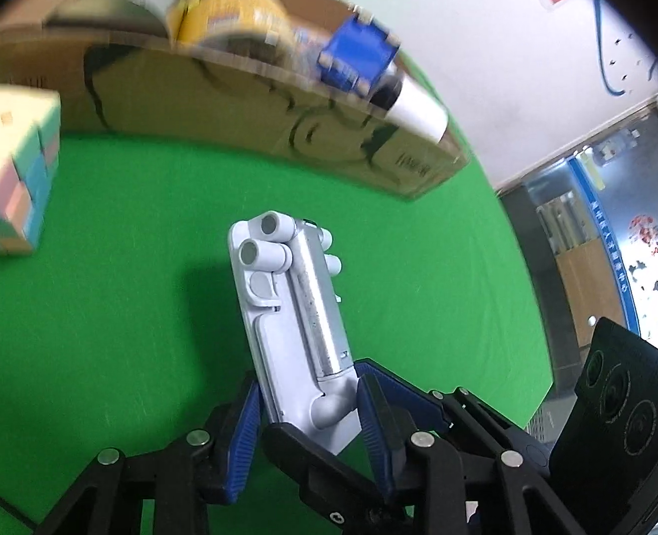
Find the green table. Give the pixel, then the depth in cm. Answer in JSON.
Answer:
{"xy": [84, 328], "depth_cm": 10.4}

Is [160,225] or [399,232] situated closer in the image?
[160,225]

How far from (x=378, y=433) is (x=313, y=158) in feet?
0.613

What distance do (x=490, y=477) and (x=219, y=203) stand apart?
7.27 inches

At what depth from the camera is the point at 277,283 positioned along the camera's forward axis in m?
0.126

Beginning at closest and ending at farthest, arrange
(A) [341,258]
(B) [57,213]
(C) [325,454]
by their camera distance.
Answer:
1. (C) [325,454]
2. (B) [57,213]
3. (A) [341,258]

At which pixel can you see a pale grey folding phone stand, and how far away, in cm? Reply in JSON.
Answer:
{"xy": [293, 313], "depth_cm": 12.5}

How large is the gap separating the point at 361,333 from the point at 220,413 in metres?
0.132

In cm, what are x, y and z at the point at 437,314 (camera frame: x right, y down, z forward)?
(10.2, 4.2, 27.3)

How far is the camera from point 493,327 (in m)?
0.350

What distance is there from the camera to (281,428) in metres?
0.093

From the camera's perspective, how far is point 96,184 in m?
0.129

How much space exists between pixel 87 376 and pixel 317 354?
0.341 feet

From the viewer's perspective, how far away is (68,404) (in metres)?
0.086

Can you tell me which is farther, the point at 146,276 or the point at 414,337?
the point at 414,337

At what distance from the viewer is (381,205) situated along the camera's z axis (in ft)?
0.919

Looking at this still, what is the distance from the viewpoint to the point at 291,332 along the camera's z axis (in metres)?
0.121

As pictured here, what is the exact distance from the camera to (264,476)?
0.421ft

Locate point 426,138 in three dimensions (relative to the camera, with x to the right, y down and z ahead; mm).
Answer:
(75, -100, 214)
